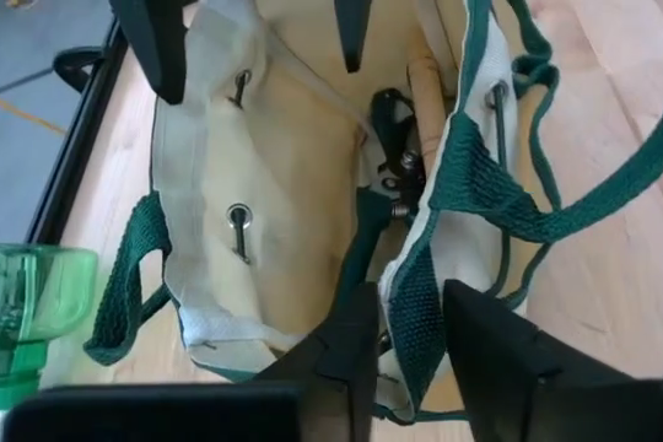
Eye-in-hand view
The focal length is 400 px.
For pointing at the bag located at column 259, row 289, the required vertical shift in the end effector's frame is down.
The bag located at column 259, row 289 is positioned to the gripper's left.
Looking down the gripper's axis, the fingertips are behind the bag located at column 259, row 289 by 0.039 m.
